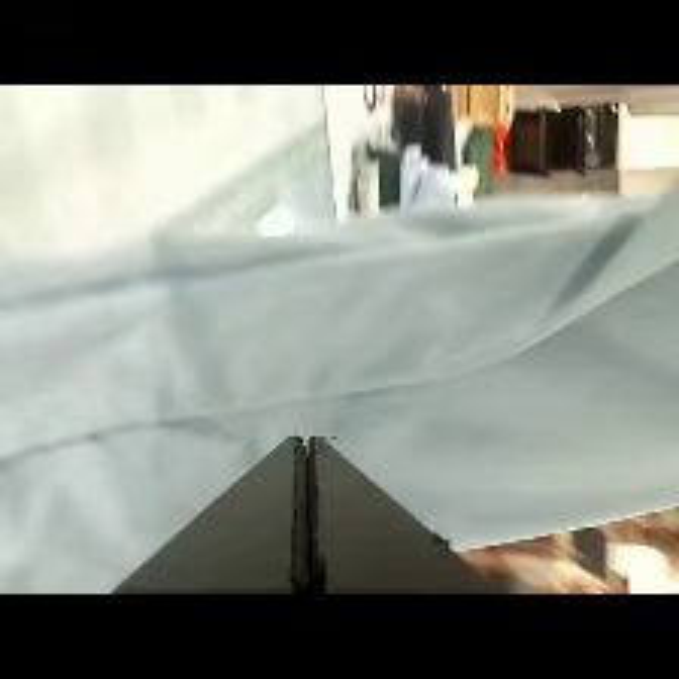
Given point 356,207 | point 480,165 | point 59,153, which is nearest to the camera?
point 59,153

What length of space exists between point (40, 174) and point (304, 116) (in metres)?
0.312

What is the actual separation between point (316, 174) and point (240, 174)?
0.145 m

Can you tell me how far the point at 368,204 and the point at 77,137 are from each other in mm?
453

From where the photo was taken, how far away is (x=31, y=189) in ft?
0.951

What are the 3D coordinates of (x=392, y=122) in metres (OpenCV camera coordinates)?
(0.085, -0.257, 0.818)

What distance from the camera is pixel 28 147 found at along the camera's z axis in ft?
0.935

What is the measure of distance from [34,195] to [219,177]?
0.542ft

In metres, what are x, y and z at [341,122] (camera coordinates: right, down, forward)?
(0.022, -0.205, 0.653)

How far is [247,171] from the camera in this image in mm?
477

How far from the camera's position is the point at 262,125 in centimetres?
49.4

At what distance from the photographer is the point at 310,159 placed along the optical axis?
586 millimetres

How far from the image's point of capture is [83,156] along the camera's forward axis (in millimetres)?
320

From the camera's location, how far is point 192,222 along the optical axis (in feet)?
1.348

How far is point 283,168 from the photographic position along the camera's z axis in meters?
0.534

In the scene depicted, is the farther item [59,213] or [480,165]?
[480,165]

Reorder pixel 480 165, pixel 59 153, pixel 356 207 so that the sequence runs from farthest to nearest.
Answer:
pixel 480 165, pixel 356 207, pixel 59 153

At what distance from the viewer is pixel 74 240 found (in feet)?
1.038

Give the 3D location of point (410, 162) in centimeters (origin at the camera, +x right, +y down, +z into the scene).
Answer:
(9.5, -19.1, 73.5)

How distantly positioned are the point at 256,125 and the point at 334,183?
16.7cm

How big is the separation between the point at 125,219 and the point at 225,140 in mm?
120

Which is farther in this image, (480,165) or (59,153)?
(480,165)

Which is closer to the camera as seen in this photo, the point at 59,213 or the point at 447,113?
the point at 59,213
